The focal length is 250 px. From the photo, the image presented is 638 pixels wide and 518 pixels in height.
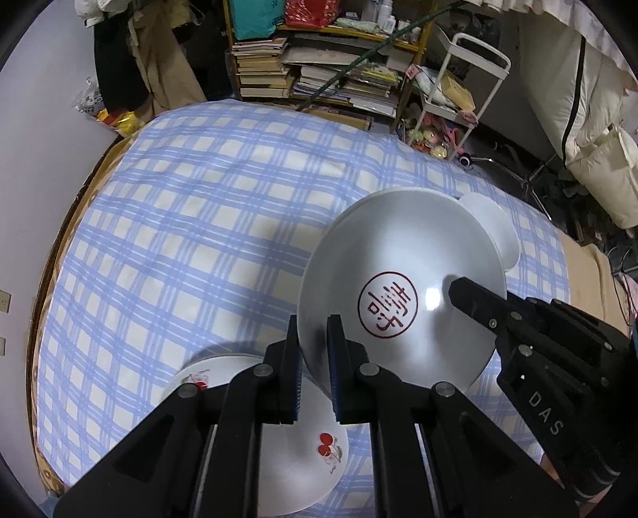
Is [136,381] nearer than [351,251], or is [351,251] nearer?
[351,251]

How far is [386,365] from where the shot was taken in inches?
5.50

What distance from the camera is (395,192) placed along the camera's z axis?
0.369 feet

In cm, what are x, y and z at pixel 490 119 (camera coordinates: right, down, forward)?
(92.9, -74.7, 90.1)

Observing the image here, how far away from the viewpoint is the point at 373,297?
0.480ft

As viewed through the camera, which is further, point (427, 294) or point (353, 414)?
point (427, 294)

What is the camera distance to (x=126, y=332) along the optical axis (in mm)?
219

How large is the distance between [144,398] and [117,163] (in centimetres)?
40.8

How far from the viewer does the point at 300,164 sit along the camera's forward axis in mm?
311

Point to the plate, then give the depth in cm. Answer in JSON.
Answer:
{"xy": [296, 460], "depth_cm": 19.1}

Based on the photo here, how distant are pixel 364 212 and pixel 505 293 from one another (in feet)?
0.305

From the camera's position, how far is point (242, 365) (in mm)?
196

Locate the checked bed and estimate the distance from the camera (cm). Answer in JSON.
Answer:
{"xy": [199, 222], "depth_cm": 27.3}

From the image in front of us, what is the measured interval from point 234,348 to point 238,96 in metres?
1.030

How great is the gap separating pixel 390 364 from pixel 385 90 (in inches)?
39.74

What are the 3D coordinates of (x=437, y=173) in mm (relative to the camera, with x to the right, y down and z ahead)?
(185, -131, 329)

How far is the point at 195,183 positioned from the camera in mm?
295

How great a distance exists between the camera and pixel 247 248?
0.265 metres

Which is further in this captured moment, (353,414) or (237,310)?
(237,310)
